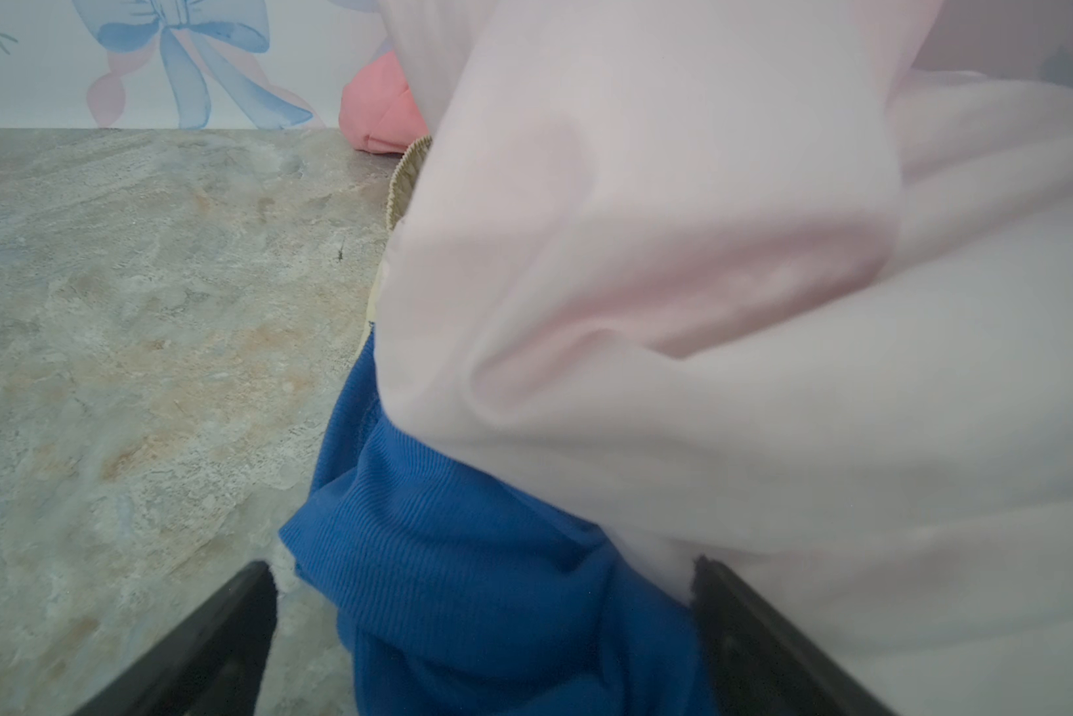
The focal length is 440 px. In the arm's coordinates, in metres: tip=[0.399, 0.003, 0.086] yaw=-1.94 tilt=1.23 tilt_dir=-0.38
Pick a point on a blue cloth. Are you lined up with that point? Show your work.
Blue cloth: pixel (503, 625)
Spot straight below the gripper: (482, 619)
Offset right in the picture ~ 0.006 m
Offset up in the picture ~ -0.001 m
Picture right, in the arm's axes = (cos(yaw), sin(yaw)) = (cos(-1.94), sin(-1.94)) = (-0.361, -0.933)
Picture up, in the arm's axes = (-sin(yaw), cos(yaw)) = (0.933, -0.361)
Move = offset right * picture right + offset up * picture up = 0.006 * (-0.361, -0.933) + (-0.001) * (0.933, -0.361) = (-0.003, -0.005) m
Target = tip + move = (0.399, 0.003) + (-0.003, -0.005) = (0.396, -0.002) m
Distance to move = sqrt((-0.003)**2 + (-0.005)**2) = 0.006 m
Lined up (within 0.02 m)? 0.006 < 0.02, so yes
